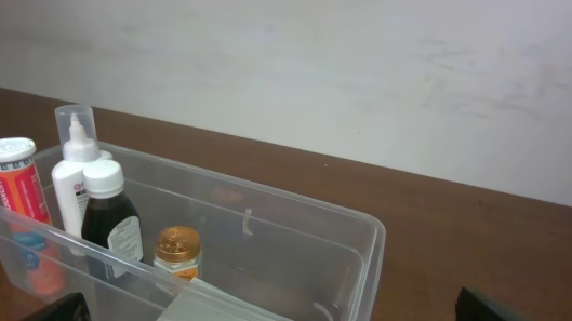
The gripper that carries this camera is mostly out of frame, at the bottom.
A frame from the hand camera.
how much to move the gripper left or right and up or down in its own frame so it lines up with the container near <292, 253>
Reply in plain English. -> The gripper should go 0.03 metres to the right and 0.11 metres down.
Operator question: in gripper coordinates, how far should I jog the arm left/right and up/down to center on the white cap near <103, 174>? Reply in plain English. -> To line the gripper up with the white cap near <103, 174> in its own frame, it should move 0.13 metres to the left and 0.04 metres down.
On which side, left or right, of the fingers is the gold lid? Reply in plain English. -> My answer: left.
